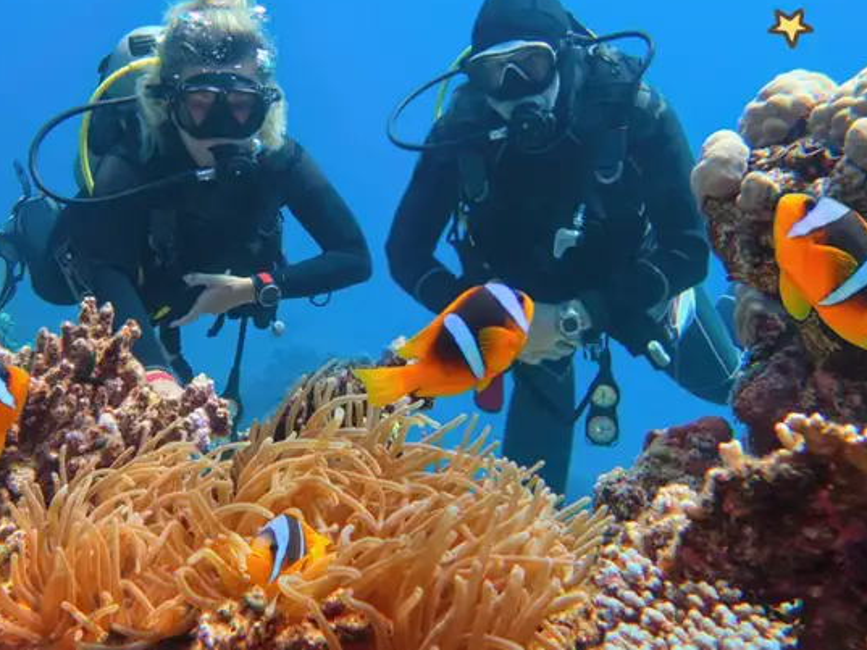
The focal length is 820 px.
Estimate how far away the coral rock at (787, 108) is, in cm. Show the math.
Opposite edges: (819, 72), (750, 147)
True size ≈ 11.9 cm
Apparent size = √((819 - 750)² + (147 - 72)²) = 102 px
Distance = focal length · true size / apparent size = 820 · 11.9 / 102 = 95.7 cm
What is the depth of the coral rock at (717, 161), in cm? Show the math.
Opposite edges: (729, 129), (701, 202)
True size ≈ 8.5 cm
Apparent size = √((729 - 701)² + (202 - 129)²) = 78 px
Distance = focal length · true size / apparent size = 820 · 8.5 / 78 = 89.4 cm
